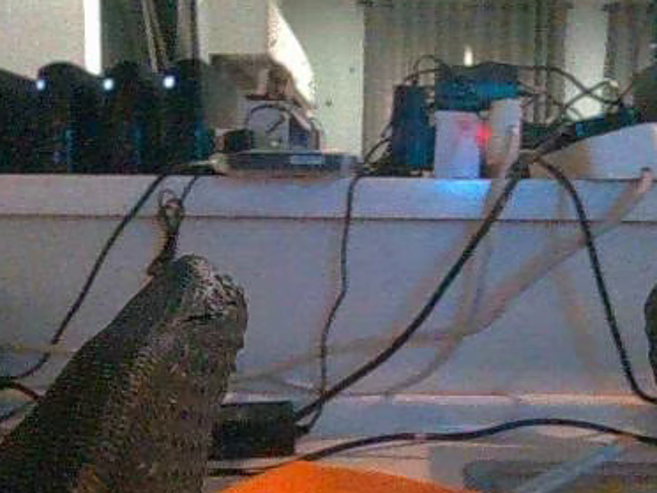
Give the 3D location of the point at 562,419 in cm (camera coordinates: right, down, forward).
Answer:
(20.8, 15.4, 61.8)

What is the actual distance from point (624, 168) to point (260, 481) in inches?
14.75

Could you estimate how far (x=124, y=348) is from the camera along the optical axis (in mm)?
77

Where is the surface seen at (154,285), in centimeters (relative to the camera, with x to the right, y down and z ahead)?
(-2.2, 0.5, 9.3)

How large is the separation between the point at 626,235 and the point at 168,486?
0.595m

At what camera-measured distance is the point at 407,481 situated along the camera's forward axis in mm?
416

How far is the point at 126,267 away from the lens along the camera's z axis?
0.641 meters

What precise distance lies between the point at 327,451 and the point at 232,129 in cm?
33.8

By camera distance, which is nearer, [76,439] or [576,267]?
[76,439]

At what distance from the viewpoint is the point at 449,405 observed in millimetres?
628

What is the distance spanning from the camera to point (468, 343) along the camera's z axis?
627 millimetres

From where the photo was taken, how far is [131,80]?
684 millimetres

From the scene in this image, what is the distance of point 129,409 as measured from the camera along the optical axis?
7.0 cm

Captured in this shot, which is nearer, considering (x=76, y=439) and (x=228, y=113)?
(x=76, y=439)

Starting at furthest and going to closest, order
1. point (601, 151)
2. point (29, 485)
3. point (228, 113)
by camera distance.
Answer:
1. point (228, 113)
2. point (601, 151)
3. point (29, 485)

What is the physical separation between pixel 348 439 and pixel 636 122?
363 millimetres

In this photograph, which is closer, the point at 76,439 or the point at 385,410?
the point at 76,439

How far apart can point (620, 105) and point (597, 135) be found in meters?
0.032

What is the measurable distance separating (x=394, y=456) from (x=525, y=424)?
125 millimetres

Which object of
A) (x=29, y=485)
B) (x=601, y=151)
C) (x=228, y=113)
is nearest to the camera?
(x=29, y=485)

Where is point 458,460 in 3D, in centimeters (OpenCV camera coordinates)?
(10.7, 17.5, 57.7)

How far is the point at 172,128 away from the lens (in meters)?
0.676

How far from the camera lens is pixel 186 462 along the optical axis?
0.082 metres
